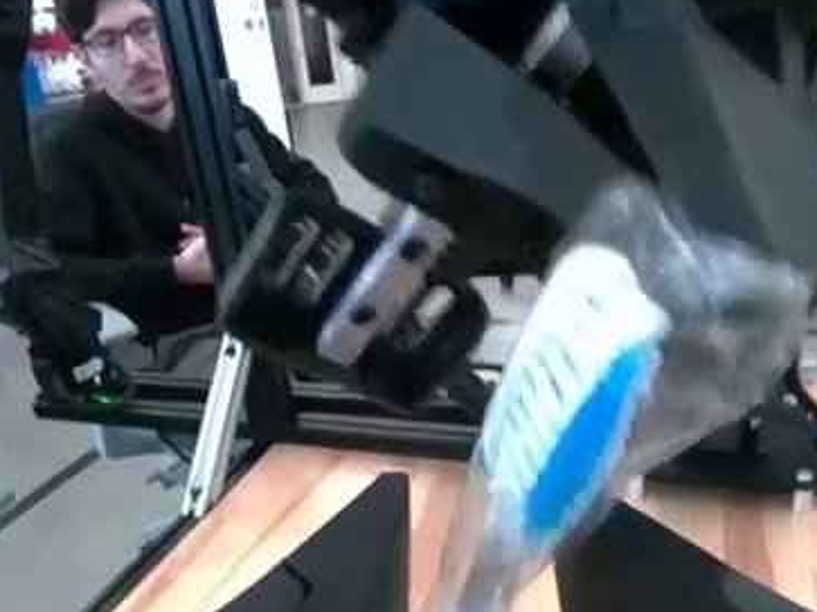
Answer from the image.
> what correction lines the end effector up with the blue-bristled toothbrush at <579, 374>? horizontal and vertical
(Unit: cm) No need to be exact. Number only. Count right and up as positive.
0, 3
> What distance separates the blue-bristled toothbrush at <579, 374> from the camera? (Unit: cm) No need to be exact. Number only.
7
